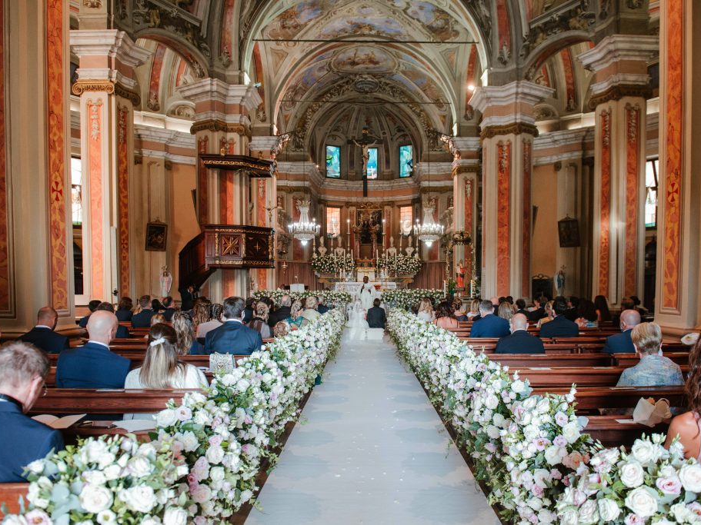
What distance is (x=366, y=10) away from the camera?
21032mm

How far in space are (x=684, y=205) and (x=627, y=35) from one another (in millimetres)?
6357

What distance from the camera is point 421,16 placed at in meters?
20.8

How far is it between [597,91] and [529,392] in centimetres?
1057

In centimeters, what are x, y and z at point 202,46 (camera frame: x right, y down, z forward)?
(-383, -560, 1440)

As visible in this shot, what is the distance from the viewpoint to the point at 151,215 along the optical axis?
1832cm

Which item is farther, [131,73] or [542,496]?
[131,73]

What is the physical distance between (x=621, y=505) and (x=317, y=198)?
29.6 m

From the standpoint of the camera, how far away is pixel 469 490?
12.9ft

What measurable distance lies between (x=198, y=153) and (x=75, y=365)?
1131 centimetres

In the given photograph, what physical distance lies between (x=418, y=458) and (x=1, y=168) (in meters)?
4.90

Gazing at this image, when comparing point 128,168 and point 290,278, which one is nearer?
point 128,168

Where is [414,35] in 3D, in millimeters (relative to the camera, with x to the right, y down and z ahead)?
(2519, -8956, 21924)

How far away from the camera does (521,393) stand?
9.84 feet

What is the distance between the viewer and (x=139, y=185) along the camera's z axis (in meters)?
18.0

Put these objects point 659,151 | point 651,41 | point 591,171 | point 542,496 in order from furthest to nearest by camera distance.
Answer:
point 591,171 → point 651,41 → point 659,151 → point 542,496

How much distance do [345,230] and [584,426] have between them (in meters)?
29.6

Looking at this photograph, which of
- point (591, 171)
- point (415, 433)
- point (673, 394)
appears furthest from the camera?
point (591, 171)

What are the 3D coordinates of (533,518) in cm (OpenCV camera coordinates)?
(84, 118, 256)

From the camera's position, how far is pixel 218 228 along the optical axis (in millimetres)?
13052

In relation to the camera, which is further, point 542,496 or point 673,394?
point 673,394

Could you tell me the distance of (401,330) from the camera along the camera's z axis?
379 inches

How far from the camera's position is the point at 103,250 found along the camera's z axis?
9583mm
